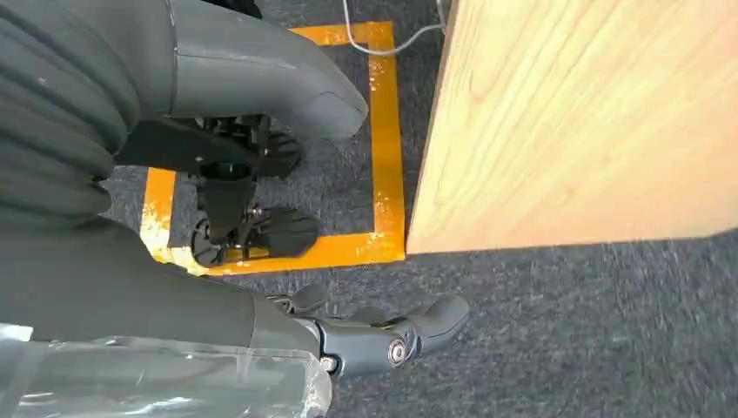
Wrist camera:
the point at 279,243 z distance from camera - 76.5 centimeters
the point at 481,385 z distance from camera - 67.7 centimeters
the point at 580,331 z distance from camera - 70.3 centimeters
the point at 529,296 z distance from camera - 72.8 centimeters
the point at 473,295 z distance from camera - 73.2 centimeters
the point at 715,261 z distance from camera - 74.1 centimeters
